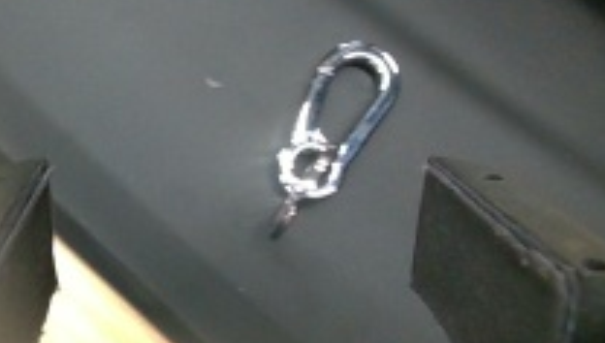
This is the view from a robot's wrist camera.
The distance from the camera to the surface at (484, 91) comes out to eight inches.
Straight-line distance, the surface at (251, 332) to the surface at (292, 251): one inch.
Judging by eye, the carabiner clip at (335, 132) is seven inches from the camera.
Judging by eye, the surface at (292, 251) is seven inches from the camera.
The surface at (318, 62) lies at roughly seven inches from the camera.
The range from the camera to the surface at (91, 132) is seven inches.
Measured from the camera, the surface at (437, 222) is four inches away.
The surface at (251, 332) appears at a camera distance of seven inches.
